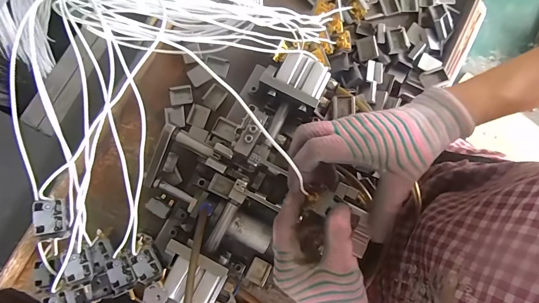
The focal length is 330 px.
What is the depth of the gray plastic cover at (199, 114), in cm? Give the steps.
Endpoints: (202, 105), (194, 126)
Actual size ≈ 3.1 cm
Apparent size = √((202 - 194)² + (126 - 105)²) = 22 px
Depth = focal length × actual size / apparent size = 330 × 3.1 / 22 = 46.5 cm
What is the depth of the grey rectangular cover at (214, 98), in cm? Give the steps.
Endpoints: (221, 87), (206, 106)
Actual size ≈ 3.5 cm
Apparent size = √((221 - 206)² + (106 - 87)²) = 24 px
Depth = focal length × actual size / apparent size = 330 × 3.5 / 24 = 48.1 cm
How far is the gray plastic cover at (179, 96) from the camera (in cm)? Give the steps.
Endpoints: (169, 97), (192, 93)
Actual size ≈ 3.3 cm
Apparent size = √((192 - 169)² + (97 - 93)²) = 23 px
Depth = focal length × actual size / apparent size = 330 × 3.3 / 23 = 47.3 cm
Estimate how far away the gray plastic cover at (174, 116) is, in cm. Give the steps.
Endpoints: (181, 106), (181, 127)
Actual size ≈ 3.1 cm
Apparent size = 127 - 106 = 21 px
Depth = focal length × actual size / apparent size = 330 × 3.1 / 21 = 48.7 cm
